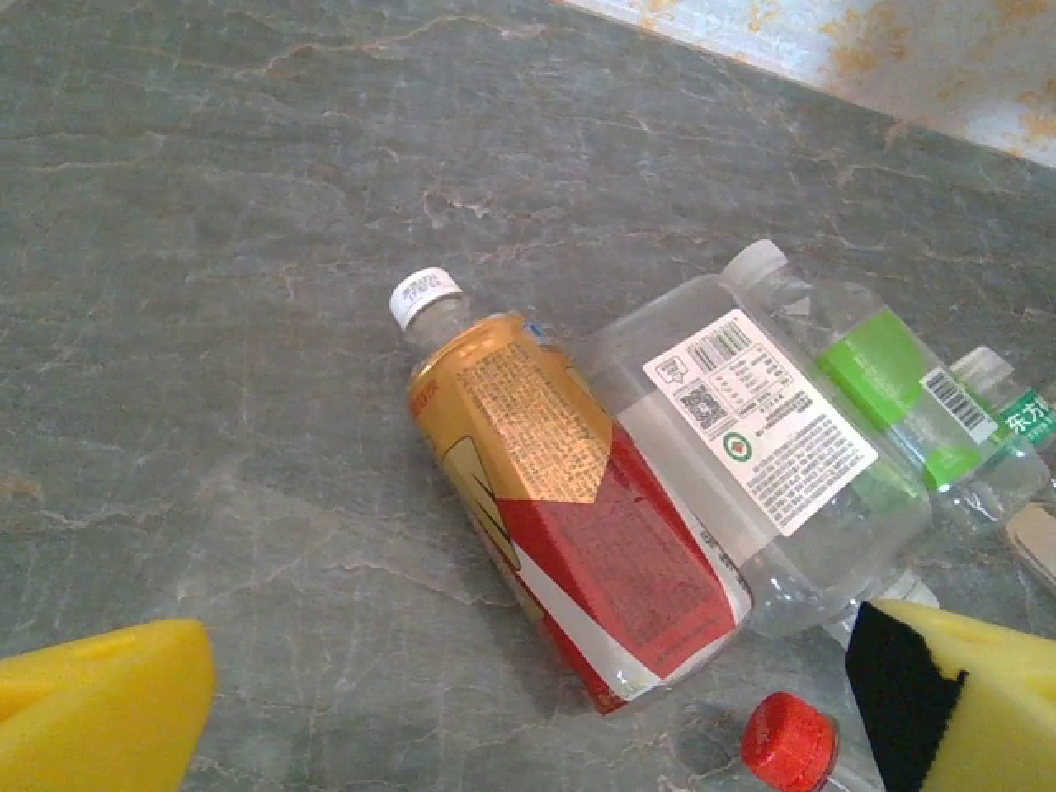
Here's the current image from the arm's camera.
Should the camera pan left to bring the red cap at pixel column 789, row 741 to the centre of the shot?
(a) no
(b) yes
(a) no
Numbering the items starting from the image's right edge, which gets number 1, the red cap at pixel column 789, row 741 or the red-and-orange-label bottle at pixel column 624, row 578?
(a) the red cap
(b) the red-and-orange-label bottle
(a) the red cap
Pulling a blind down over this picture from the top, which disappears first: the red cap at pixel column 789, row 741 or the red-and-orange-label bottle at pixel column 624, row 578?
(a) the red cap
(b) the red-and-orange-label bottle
(b) the red-and-orange-label bottle
